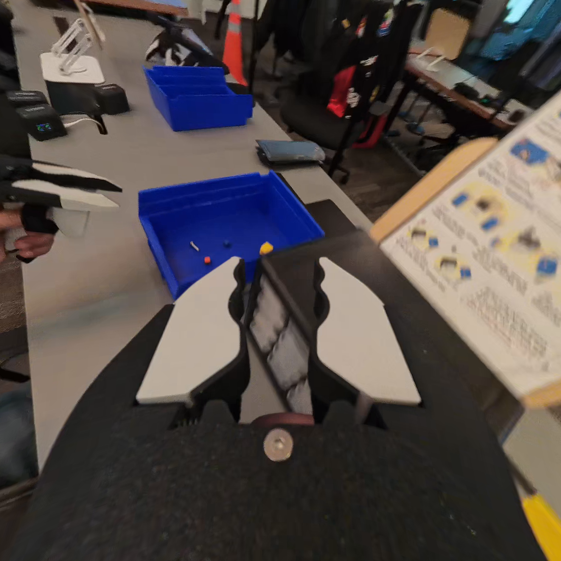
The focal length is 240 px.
<question>What's the z-distance of the spot at pixel (252,134) from the camera? Round it.</question>
<answer>I'd estimate 85 centimeters.</answer>
<question>What depth does the camera see the spot at pixel (552,407) at? Round it.</question>
<answer>126 centimeters from the camera.</answer>
<question>i need the depth for the spot at pixel (78,548)
Round it.</question>
<answer>About 4 centimeters.</answer>
<question>whats closer to the camera the spot at pixel (207,15) or the spot at pixel (419,173)</question>
<answer>The spot at pixel (419,173) is nearer.</answer>
<question>Please identify which of the spot at pixel (149,392) and the spot at pixel (15,399) is nearest the camera.</question>
<answer>The nearer one is the spot at pixel (149,392).</answer>
